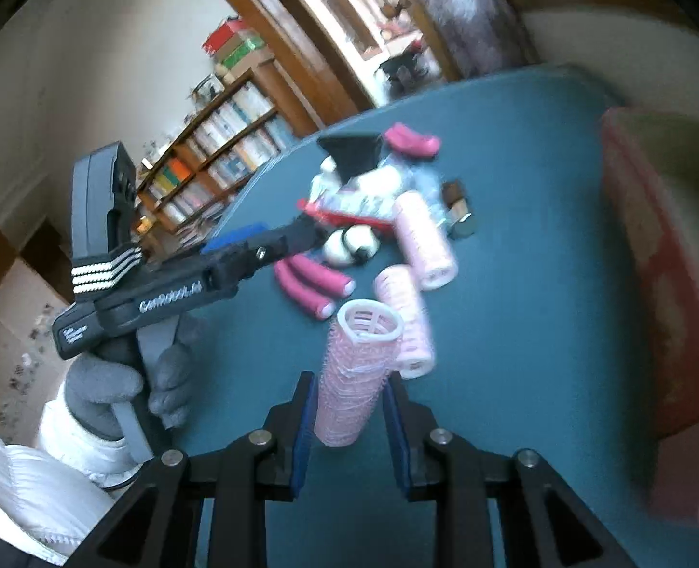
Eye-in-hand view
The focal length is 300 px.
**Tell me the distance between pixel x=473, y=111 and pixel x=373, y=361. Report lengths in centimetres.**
I'd say 40 centimetres.

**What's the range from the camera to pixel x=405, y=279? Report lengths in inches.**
Close to 7 inches.

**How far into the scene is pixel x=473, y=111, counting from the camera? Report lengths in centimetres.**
Close to 34 centimetres.

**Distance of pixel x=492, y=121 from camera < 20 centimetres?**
no

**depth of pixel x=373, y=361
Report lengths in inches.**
Depth: 4 inches.

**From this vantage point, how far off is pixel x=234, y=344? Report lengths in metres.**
It's about 0.28 metres away.

